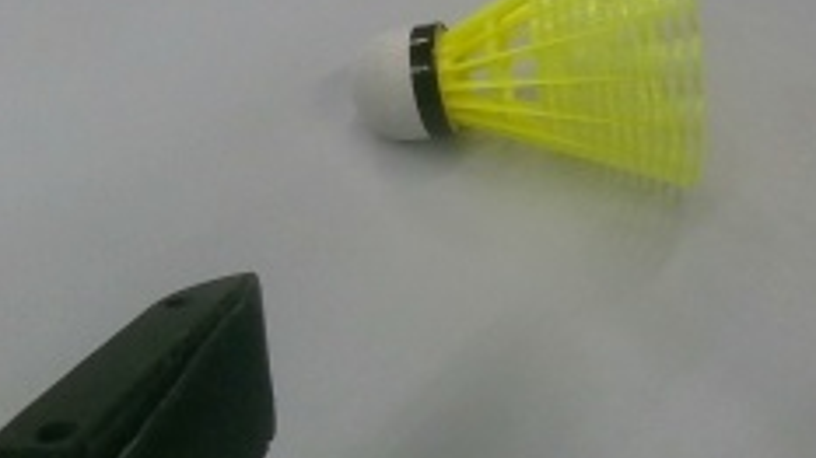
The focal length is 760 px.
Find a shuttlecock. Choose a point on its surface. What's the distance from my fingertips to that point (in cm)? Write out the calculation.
Where the fingertips would meet: pixel (581, 305), depth ≈ 11.2 cm
Shuttlecock: pixel (558, 43), depth ≈ 16.3 cm
Ahead = object depth - fingertip depth = 16.3 - 11.2 = 5.1 cm
Right of the fingertips ≈ 0.0 cm
Down from the fingertips ≈ -5.3 cm
Total distance = sqrt(ahead^2 + right^2 + down^2) = sqrt(5.1^2 + 0.0^2 + (-5.3)^2) = 7.4 cm
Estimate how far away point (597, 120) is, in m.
0.167
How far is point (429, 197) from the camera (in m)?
0.181
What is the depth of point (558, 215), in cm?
18.4
